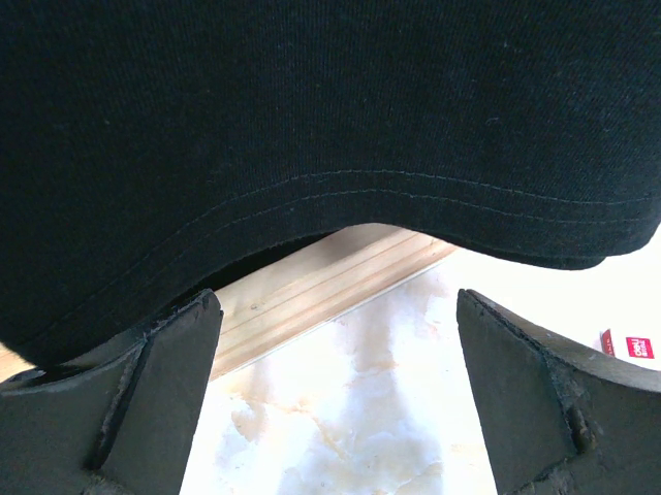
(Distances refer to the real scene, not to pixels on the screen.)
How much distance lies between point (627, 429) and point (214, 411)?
0.192 meters

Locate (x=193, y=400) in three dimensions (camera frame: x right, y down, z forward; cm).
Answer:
(-4.4, 4.7, 12.3)

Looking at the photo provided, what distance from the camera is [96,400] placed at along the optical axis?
0.245 feet

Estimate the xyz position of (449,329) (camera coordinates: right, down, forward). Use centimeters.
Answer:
(6.2, 4.4, 21.9)

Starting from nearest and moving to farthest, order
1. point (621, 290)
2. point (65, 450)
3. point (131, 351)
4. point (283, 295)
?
point (65, 450) → point (131, 351) → point (283, 295) → point (621, 290)

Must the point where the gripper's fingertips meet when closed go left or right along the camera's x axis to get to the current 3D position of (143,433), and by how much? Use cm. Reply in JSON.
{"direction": "left", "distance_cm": 4.5}

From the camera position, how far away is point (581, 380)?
0.071 meters

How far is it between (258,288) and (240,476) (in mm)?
91

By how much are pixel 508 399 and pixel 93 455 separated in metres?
0.094

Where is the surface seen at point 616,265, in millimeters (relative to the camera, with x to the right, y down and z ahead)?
(160, 10, 228)

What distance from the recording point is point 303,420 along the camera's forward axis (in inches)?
7.93

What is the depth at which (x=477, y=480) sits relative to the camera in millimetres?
176

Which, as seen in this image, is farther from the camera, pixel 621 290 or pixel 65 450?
pixel 621 290

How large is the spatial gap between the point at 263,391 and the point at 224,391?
22 mm

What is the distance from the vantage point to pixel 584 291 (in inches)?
8.73

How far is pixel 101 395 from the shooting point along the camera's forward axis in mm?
76

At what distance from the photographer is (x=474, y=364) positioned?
128mm

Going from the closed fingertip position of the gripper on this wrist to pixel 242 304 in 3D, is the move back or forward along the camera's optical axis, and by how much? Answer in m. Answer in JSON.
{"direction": "forward", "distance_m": 0.034}

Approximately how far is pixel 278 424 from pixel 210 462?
0.037 meters

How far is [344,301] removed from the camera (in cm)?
22.5

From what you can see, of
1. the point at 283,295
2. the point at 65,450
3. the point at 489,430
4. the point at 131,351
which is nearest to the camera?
the point at 65,450

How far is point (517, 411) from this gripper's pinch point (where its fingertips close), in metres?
0.071

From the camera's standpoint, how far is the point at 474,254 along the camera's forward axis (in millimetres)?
245

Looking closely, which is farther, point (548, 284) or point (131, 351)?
point (548, 284)

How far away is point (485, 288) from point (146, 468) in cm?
19.1

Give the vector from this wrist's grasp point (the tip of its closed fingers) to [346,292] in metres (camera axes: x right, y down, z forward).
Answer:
(0.005, 0.005, 0.068)

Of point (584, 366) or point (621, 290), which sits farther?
point (621, 290)
